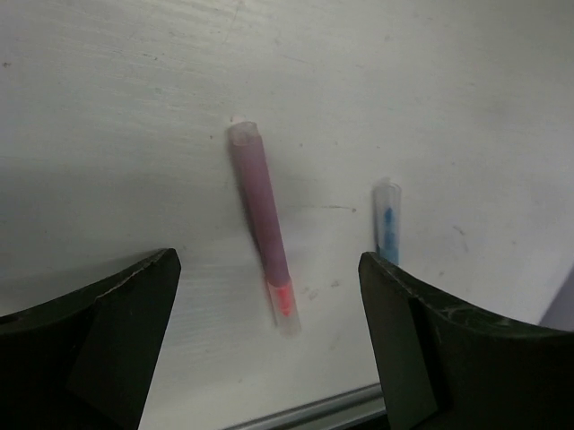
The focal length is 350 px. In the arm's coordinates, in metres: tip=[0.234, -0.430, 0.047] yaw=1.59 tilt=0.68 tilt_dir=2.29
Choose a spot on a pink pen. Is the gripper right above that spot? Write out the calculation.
Pink pen: at (246, 139)
Spot straight below the gripper: (245, 236)
Gap right in the picture ≈ 0.000 m
Gap up in the picture ≈ 0.047 m
Picture right, in the arm's axes = (cos(yaw), sin(yaw)) = (cos(1.59), sin(1.59)) = (-0.019, 1.000)
Picture up, in the arm's axes = (-sin(yaw), cos(yaw)) = (-1.000, -0.019)
Move = gap right · picture right + gap up · picture up = 0.000 · (-0.019, 1.000) + 0.047 · (-1.000, -0.019) = (-0.047, -0.001) m
Target = tip + move = (0.234, -0.430) + (-0.047, -0.001) = (0.187, -0.431) m
Length of the move = √((-0.047)² + (-0.001)²) = 0.047 m
Lined up (within 0.02 m)? 0.047 ≥ 0.02, so no
